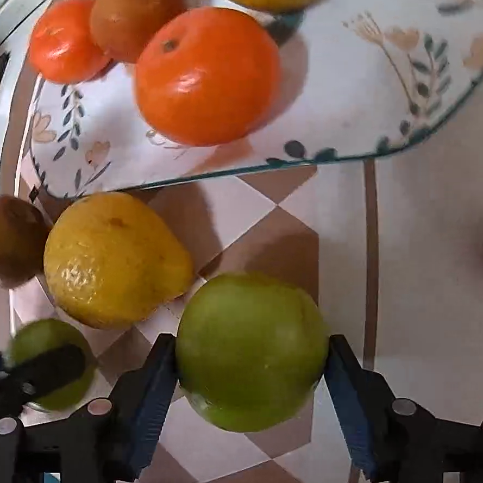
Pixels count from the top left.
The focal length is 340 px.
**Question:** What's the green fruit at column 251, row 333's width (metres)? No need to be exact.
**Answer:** 0.05 metres

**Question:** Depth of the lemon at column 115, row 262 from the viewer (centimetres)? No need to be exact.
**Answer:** 12 centimetres

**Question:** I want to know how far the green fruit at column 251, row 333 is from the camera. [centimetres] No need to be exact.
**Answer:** 10 centimetres

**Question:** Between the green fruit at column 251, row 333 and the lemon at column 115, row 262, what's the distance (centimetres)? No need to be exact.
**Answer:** 6 centimetres

